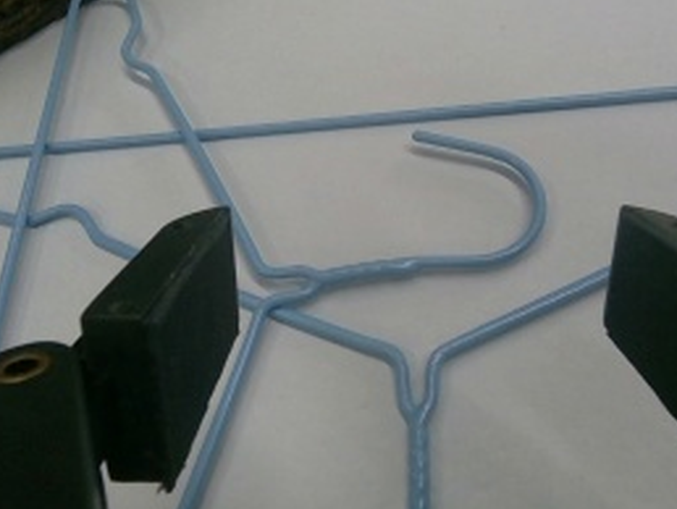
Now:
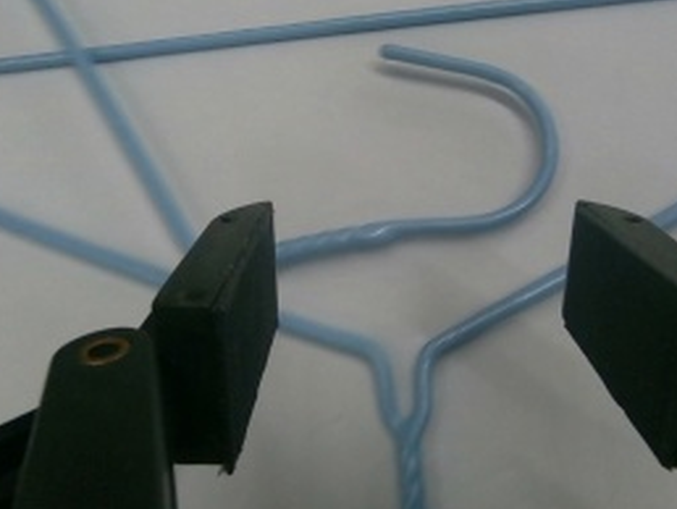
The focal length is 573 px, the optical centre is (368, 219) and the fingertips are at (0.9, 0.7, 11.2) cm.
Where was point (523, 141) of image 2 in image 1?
[520, 203]
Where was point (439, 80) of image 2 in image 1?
[456, 157]
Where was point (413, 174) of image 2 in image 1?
[433, 224]
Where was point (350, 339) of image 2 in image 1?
[376, 344]
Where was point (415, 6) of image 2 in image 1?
[440, 105]
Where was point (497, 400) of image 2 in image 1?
[492, 395]
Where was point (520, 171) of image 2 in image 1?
[517, 224]
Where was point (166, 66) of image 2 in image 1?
[251, 145]
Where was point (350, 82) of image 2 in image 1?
[387, 159]
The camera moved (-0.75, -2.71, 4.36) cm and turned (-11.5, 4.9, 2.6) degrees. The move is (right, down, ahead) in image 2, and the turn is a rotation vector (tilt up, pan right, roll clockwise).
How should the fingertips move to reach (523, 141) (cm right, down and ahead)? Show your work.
Same point in image 1: (520, 203)
Lens distortion: small
Without the rotation = (520, 203) rotated by (11.5, -4.9, -2.6) degrees = (468, 81)
Parallax in y = 81 − 141 = -60 px
Pixels from centre = 81 − 219 = -138 px
Depth = (focal length × move down − pixels from centre × move ahead) ÷ parallax = (573 × (-2.71) − (-138) × 4.36) ÷ (-60) = (-1552.83 − (-601.68)) ÷ (-60) = -951.15 ÷ (-60) = 15.9 cm
Right of the camera = (x − centre x) × depth ÷ focal length = (523 − 368) × 15.9 ÷ 573 = 4.3 cm
Down from the camera = (y − centre y) × depth ÷ focal length = (141 − 219) × 15.9 ÷ 573 = -2.2 cm
Offset = (right, down, depth) − fingertips = (4.3, -2.2, 15.9) − (0.9, 0.7, 11.2) = (3.4, -2.9, 4.7) cm
Between the fingers? no
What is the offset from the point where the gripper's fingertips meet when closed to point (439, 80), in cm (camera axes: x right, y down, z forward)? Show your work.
Same point in image 1: (456, 157)
Lens distortion: small
Without the rotation = (456, 157) rotated by (11.5, -4.9, -2.6) degrees = (403, 35)
Parallax in y = 35 − 80 = -45 px
Pixels from centre = 35 − 219 = -184 px
Depth = (focal length × move down − pixels from centre × move ahead) ÷ parallax = (573 × (-2.71) − (-184) × 4.36) ÷ (-45) = (-1552.83 − (-802.24)) ÷ (-45) = -750.59 ÷ (-45) = 16.7 cm
Right of the camera = (x − centre x) × depth ÷ focal length = (439 − 368) × 16.7 ÷ 573 = 2.1 cm
Down from the camera = (y − centre y) × depth ÷ focal length = (80 − 219) × 16.7 ÷ 573 = -4.1 cm
Offset = (right, down, depth) − fingertips = (2.1, -4.1, 16.7) − (0.9, 0.7, 11.2) = (1.2, -4.8, 5.5) cm
Between the fingers? no
